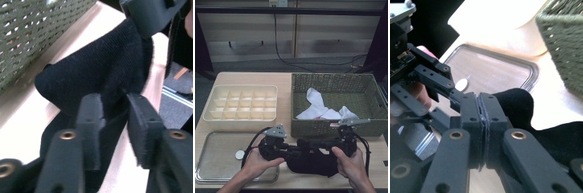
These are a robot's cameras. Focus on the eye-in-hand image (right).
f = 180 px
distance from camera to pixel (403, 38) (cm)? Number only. 15.6
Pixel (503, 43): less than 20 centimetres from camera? No
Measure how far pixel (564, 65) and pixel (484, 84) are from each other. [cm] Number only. 17.2
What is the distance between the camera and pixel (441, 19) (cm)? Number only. 125.0
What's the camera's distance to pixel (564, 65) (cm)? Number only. 21.0
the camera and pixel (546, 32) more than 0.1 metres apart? Yes
